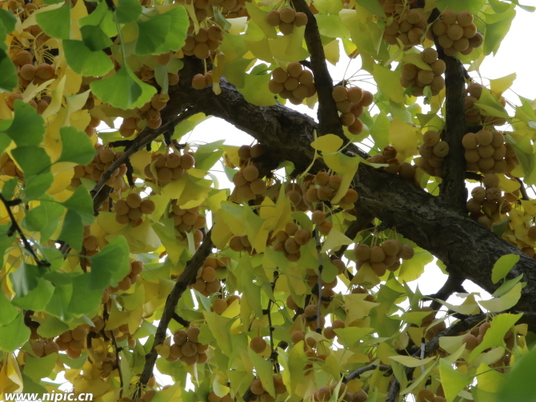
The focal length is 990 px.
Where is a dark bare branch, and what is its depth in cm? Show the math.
Pixel: (173, 304)
Edge pixels: (140, 382), (209, 230)
Span in the image = √((209 − 140)² + (382 − 230)²) = 167 px
Physical span ≈ 23.4 cm
Distance from the camera = focal length × physical span ÷ span in the image = 990 × 23.4 ÷ 167 = 138.7 cm
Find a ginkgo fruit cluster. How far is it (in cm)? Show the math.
Pixel: (382, 255)
Edge pixels: (354, 258), (414, 252)
Span in the image = √((414 − 354)² + (258 − 252)²) = 60 px
Physical span ≈ 7.9 cm
Distance from the camera = focal length × physical span ÷ span in the image = 990 × 7.9 ÷ 60 = 130.3 cm
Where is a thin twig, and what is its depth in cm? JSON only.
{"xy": [310, 41], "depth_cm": 130.1}
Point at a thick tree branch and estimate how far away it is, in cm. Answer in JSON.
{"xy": [389, 201], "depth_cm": 129.4}
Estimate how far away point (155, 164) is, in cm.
137.4
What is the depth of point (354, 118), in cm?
133.6
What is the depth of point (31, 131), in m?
0.929
